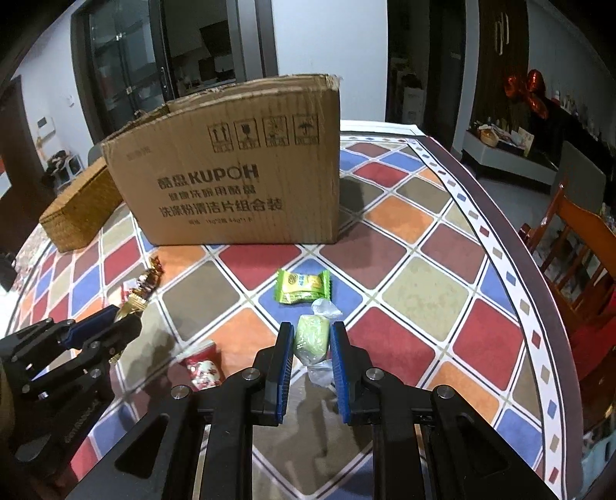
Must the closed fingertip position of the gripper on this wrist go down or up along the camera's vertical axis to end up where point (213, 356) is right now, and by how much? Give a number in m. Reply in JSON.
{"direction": "down", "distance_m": 0.032}

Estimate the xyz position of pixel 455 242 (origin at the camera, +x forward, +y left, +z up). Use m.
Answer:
(0.231, -0.161, 0.025)

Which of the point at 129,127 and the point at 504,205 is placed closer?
the point at 129,127

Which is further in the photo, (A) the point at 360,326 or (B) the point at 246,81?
(B) the point at 246,81

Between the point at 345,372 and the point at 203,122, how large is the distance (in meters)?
0.179

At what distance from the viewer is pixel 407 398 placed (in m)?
0.061

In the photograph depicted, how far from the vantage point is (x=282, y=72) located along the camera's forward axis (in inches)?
37.61

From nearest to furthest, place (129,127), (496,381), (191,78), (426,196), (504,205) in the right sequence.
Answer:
(496,381) < (129,127) < (426,196) < (504,205) < (191,78)

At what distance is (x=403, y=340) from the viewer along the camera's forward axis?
167 millimetres

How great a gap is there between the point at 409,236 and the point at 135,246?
0.349 meters

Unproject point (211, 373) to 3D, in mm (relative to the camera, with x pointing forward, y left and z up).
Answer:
(140, 68, -74)

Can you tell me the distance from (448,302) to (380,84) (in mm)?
1325

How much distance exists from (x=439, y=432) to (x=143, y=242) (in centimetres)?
35.4

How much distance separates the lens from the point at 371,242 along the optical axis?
0.777 feet

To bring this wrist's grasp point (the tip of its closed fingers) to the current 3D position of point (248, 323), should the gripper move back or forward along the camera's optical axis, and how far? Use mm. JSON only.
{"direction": "forward", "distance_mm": 56}

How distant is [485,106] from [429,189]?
2.340 m

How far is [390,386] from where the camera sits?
0.067 metres

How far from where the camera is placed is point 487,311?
17.3 centimetres

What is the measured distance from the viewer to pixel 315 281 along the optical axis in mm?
193

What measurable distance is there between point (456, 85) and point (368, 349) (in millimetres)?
2953

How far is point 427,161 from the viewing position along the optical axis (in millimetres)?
369

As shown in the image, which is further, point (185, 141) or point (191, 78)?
point (191, 78)

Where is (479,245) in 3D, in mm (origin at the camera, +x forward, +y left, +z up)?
(227, -197, 23)

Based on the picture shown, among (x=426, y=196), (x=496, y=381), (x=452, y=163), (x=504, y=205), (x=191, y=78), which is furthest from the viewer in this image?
(x=191, y=78)

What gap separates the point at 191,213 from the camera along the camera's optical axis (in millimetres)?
209

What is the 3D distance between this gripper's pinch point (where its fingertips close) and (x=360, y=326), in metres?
0.063

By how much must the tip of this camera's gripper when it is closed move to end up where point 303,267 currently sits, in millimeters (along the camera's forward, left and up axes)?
(91, 8, 35)
